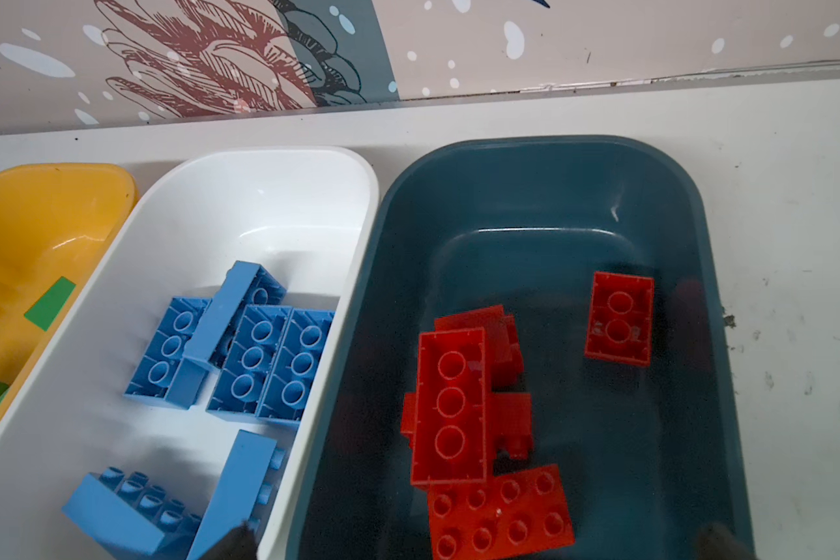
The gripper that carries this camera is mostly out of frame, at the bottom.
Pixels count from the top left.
The small blue lego at (250, 287): left or right of the hand?
=> left
Which way should the end effector shift to line up with the white container at (280, 208), left or right?
=> left
Is the pointing axis of your fingers within 40 mm of the teal container at (502, 222)? (yes/no)
=> Yes
camera to the long blue lego at (124, 510) distance pls
Use millimeters.
=> 216
how far left-right is the long blue lego at (124, 510) relative to the hand
Use millimeters. Positive means left.
=> 172
Along the approach vector, what's the offset from the TCP to the small blue lego at (250, 287)? Use millimeters.
=> 190
